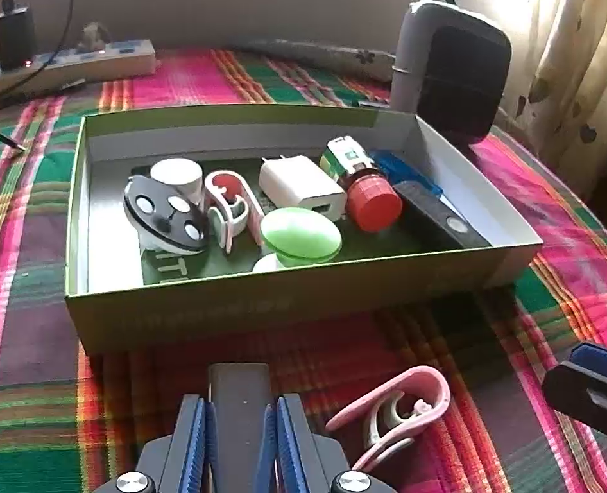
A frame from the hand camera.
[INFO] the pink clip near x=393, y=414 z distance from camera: 12.7 cm
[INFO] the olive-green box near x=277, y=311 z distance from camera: 15.1 cm
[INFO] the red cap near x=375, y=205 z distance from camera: 20.5 cm
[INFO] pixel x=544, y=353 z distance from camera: 18.7 cm
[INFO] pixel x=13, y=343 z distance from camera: 12.4 cm
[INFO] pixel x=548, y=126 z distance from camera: 56.7 cm
